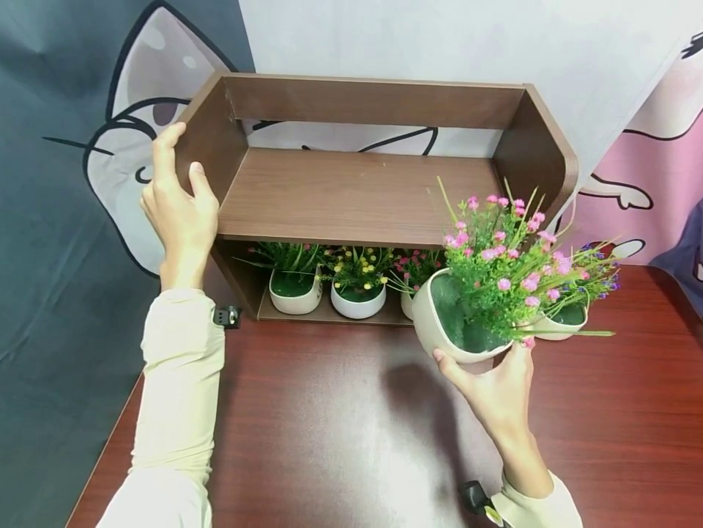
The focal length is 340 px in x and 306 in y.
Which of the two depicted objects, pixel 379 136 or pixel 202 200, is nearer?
pixel 202 200

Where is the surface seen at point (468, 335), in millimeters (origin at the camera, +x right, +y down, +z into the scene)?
(120, 81, 345)

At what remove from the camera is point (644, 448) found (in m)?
0.486

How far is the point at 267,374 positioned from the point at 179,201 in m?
0.355

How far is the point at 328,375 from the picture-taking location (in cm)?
56.7

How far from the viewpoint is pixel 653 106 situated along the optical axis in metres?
0.431

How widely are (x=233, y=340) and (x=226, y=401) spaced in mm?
111

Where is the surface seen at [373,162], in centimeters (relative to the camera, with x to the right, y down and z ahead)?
(3.4, -17.0, 51.5)

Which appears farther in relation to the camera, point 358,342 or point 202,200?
point 358,342

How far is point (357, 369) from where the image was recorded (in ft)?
1.882

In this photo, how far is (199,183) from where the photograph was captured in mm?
367

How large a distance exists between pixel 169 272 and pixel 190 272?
21 millimetres

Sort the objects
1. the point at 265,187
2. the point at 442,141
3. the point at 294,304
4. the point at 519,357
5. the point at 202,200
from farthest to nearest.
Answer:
the point at 294,304
the point at 442,141
the point at 265,187
the point at 202,200
the point at 519,357

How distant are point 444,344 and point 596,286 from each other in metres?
0.320

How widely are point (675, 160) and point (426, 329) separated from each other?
49.9cm

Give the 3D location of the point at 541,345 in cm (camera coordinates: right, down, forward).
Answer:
(33.8, 16.1, 59.2)

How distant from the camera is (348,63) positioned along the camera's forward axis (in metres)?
0.423

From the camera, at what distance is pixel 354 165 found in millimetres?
510

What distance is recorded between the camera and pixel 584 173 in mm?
521

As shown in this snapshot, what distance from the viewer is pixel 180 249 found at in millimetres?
342

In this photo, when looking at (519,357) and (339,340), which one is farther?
(339,340)

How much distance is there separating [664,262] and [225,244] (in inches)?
33.50

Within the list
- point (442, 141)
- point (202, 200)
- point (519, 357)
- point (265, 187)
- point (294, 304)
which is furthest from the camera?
point (294, 304)
